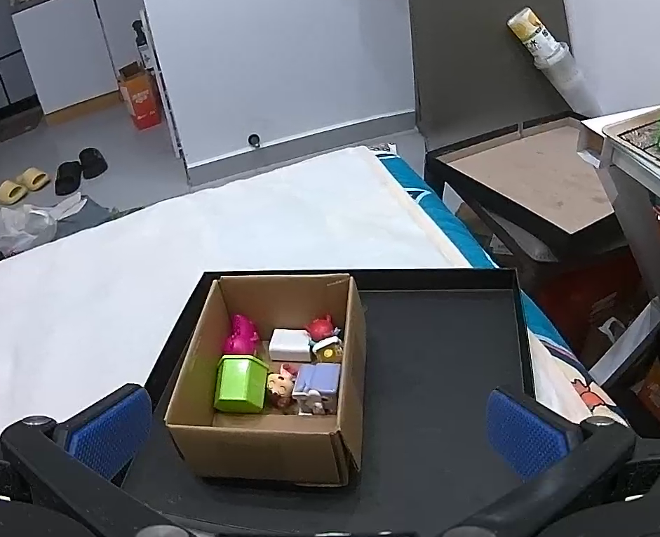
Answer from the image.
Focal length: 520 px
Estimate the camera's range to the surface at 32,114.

2837 mm

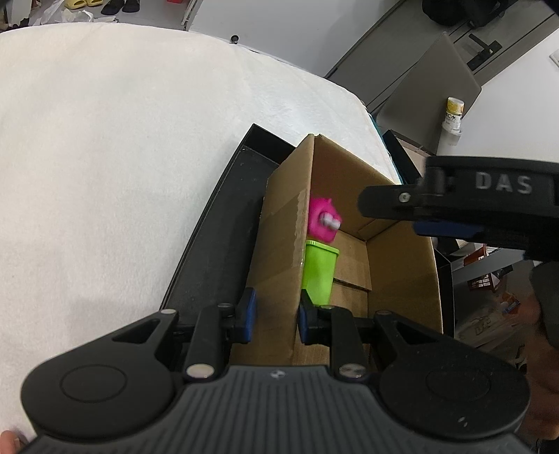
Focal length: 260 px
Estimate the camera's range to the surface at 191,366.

62 mm

